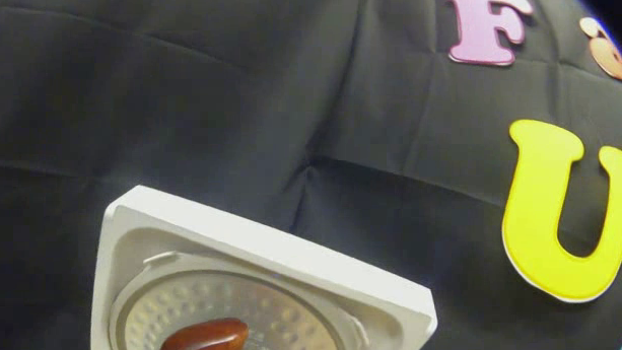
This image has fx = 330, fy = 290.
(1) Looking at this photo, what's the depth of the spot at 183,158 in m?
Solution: Roughly 0.739 m.
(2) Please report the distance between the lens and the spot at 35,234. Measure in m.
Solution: It's about 0.604 m away.
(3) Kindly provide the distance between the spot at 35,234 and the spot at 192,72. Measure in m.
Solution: They're about 0.660 m apart.
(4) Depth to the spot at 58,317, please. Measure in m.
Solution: 0.643 m or so.
